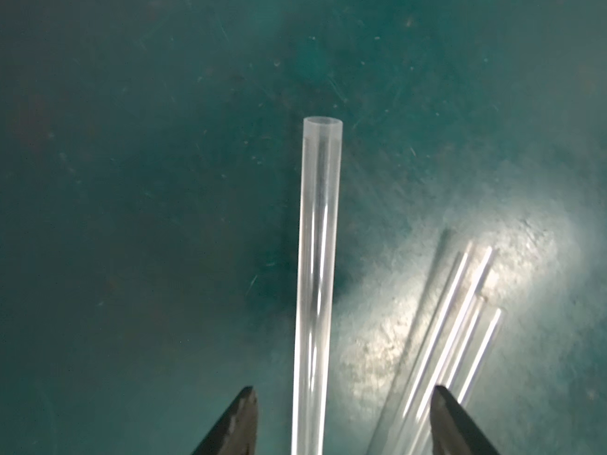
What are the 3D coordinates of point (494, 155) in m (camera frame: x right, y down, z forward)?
(0.087, -0.030, 0.132)

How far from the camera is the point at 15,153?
0.439 ft

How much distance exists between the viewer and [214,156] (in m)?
0.133

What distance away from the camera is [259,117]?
131mm

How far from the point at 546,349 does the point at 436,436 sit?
0.101 meters

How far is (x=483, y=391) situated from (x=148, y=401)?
0.511ft

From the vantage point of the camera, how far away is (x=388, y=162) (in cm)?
13.3

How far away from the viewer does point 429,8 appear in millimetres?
125

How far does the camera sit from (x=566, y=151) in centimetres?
13.1

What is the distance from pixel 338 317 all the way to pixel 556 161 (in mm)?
122

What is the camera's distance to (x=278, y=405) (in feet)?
0.478

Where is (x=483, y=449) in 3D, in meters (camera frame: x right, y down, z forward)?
(0.040, 0.046, 0.065)

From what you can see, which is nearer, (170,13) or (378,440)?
(170,13)

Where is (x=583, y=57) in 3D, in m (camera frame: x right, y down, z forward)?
(0.127, -0.072, 0.127)

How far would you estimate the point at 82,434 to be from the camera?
14.7cm

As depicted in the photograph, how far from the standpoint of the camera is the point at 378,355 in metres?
0.143

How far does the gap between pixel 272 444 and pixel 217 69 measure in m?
0.155

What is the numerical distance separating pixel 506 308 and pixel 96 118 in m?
0.192

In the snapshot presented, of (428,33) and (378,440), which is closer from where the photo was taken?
(428,33)

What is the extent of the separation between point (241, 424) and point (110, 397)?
3.63 inches
